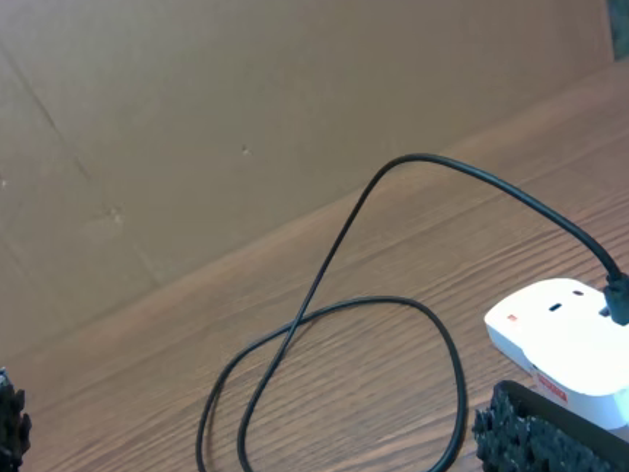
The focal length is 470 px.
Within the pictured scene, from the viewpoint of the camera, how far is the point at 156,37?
0.53 m

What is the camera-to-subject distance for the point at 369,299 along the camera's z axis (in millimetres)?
427

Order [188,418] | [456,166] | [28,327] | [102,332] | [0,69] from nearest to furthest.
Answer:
[456,166] < [188,418] < [0,69] < [102,332] < [28,327]

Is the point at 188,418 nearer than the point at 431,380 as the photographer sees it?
No

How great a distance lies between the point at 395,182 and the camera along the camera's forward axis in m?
0.61

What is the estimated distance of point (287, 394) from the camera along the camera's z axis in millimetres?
370

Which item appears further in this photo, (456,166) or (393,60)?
(393,60)

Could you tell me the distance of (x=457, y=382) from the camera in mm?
317

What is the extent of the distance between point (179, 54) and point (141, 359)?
35.2 centimetres

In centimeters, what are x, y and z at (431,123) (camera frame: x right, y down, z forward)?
(14.8, -14.5, 62.3)

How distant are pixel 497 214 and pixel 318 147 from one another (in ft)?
0.79

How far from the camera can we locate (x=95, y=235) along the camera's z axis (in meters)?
0.60

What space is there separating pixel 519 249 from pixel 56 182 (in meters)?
0.53

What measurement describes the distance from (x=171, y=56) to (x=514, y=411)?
0.55m

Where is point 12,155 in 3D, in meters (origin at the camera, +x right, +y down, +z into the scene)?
(-0.377, -0.101, 0.547)

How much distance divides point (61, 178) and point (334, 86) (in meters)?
0.36

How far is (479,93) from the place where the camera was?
0.62 m

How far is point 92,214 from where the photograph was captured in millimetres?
592

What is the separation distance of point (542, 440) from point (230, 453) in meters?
0.30

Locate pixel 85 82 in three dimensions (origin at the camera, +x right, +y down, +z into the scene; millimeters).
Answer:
(-273, -183, 532)

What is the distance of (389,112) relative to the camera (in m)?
0.61

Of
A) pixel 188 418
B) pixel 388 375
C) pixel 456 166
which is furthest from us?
pixel 188 418

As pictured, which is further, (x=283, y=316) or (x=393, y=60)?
(x=393, y=60)
